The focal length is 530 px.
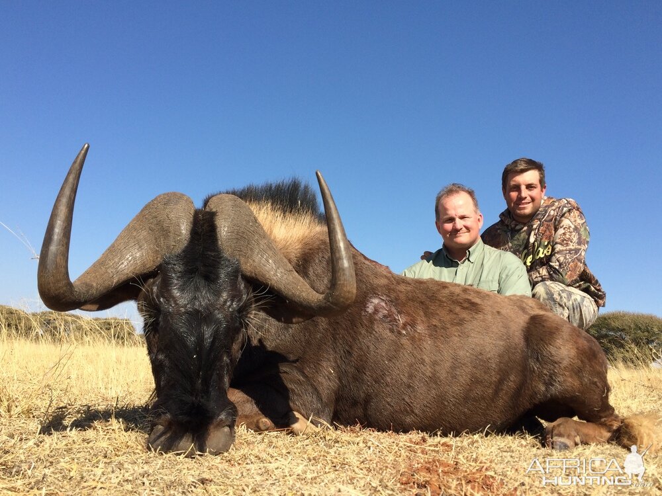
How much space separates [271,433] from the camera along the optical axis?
150 inches

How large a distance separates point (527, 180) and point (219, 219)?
193 inches

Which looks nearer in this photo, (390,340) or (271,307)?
(271,307)

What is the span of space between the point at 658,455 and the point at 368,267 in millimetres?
2752

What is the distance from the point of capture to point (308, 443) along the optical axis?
367cm

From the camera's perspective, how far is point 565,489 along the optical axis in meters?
3.04

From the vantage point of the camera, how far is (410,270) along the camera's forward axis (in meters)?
6.86

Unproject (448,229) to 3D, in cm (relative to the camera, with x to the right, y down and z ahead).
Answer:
(143, -22, 645)

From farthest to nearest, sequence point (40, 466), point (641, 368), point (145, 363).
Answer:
point (641, 368) → point (145, 363) → point (40, 466)

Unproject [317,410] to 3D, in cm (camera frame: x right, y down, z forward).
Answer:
(-11, 131, 427)

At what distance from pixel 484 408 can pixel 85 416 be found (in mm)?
3425

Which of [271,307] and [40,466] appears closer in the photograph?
[40,466]

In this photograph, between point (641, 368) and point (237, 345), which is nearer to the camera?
point (237, 345)

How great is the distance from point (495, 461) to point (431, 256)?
3798 mm

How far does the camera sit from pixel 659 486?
320cm

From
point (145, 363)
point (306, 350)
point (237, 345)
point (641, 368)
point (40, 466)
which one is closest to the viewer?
point (40, 466)

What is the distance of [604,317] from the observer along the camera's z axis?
19234 millimetres

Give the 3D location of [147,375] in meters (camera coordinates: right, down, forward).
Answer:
(-2.57, 1.80, 7.41)

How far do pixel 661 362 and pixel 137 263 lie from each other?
1158 cm

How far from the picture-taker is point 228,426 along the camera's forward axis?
127 inches

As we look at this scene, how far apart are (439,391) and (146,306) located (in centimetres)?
258

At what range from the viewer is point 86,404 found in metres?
4.91

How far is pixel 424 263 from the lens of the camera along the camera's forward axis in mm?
6910
